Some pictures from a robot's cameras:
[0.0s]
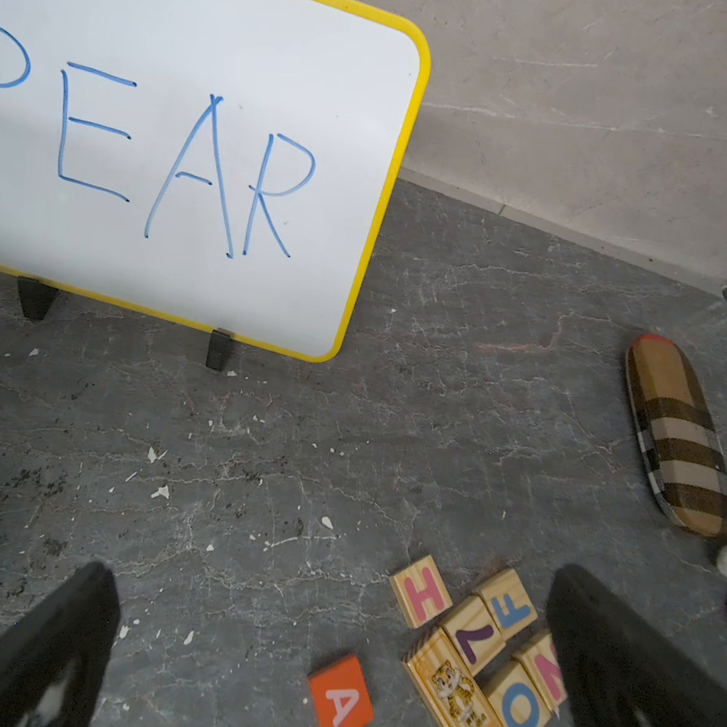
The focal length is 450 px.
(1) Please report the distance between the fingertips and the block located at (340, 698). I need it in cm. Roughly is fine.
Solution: 21 centimeters
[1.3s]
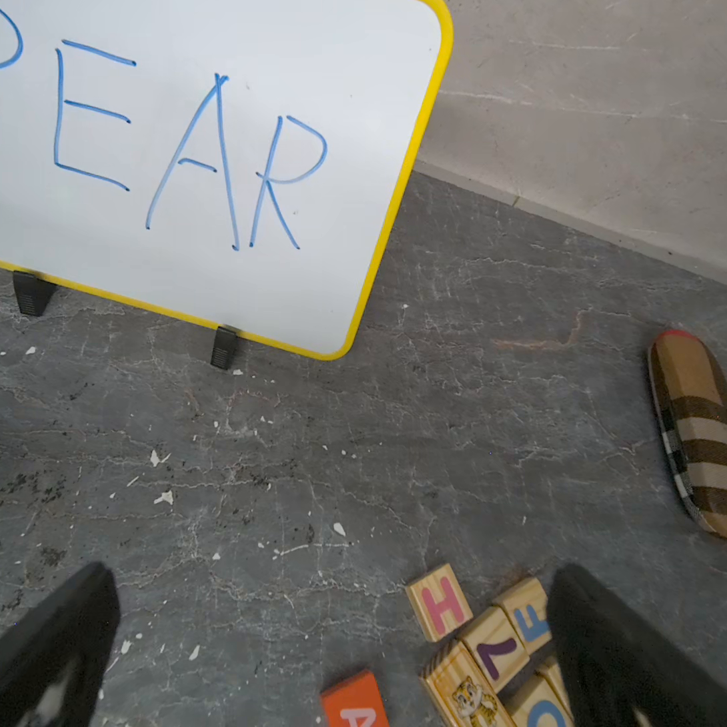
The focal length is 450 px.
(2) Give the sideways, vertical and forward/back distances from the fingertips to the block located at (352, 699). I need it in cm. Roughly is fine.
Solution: 1 centimeter to the right, 19 centimeters down, 7 centimeters forward
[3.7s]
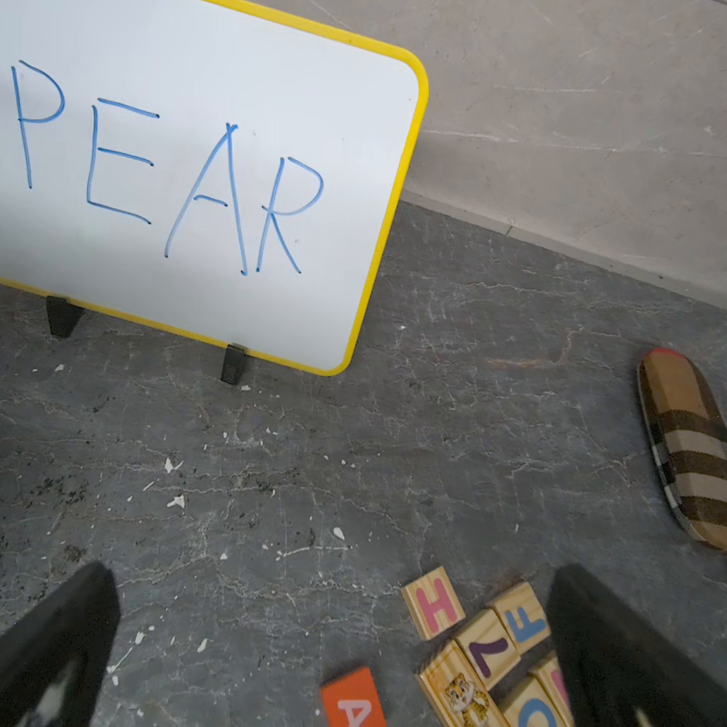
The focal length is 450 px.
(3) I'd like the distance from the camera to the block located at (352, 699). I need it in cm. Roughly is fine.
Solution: 25 centimeters
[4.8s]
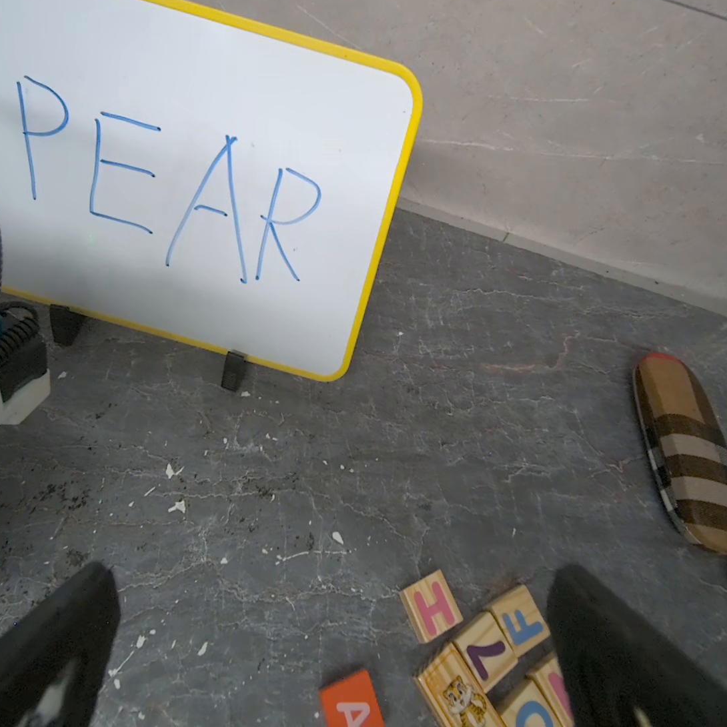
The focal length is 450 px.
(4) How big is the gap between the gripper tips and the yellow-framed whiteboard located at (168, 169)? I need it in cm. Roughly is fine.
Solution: 27 centimeters
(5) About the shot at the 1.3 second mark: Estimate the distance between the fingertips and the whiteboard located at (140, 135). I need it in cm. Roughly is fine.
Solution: 24 centimeters
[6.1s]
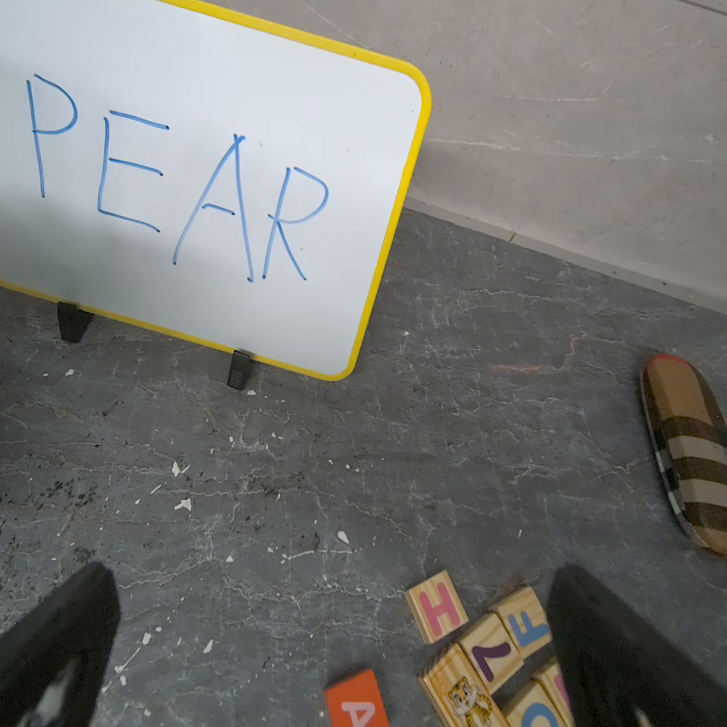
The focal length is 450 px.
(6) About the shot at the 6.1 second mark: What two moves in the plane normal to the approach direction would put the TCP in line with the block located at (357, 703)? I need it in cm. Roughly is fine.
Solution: 1 centimeter to the right, 21 centimeters down
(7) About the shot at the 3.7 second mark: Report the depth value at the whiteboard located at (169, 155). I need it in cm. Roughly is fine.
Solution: 28 centimeters
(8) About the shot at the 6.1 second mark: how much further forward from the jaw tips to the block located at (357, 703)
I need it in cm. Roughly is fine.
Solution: 8 centimeters
